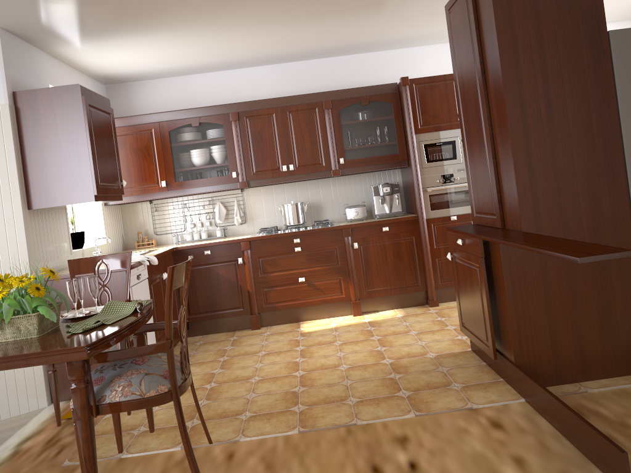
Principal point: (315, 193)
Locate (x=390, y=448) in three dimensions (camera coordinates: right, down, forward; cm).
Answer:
(32, 110, 234)

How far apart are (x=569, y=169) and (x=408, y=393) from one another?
4.70 ft

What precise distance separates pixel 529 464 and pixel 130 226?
14.0ft

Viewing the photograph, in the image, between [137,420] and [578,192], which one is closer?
[578,192]

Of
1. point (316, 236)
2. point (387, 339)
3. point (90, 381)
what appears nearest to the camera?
point (90, 381)

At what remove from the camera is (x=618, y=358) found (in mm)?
2760

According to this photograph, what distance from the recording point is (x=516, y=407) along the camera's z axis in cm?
259

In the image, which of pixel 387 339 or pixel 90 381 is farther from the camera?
pixel 387 339

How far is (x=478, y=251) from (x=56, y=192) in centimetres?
266

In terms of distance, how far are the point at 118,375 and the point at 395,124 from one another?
11.8ft

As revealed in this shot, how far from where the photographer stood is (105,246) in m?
4.80

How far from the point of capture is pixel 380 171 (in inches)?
214

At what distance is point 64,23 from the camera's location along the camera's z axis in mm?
3574

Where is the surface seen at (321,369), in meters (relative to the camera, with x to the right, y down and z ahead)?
(0.04, 1.13, 3.48)

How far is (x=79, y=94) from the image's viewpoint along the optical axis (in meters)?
3.56

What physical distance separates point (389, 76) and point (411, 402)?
137 inches

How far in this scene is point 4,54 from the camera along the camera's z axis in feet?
11.5

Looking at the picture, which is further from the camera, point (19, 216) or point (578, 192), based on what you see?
point (19, 216)

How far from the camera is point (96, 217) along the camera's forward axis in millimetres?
4842

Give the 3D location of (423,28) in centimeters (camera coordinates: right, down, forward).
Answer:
(95, -145, 479)

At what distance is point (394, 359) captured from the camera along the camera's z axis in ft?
11.5

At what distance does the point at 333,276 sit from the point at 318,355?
1127mm

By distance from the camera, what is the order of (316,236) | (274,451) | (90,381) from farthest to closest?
(316,236)
(274,451)
(90,381)
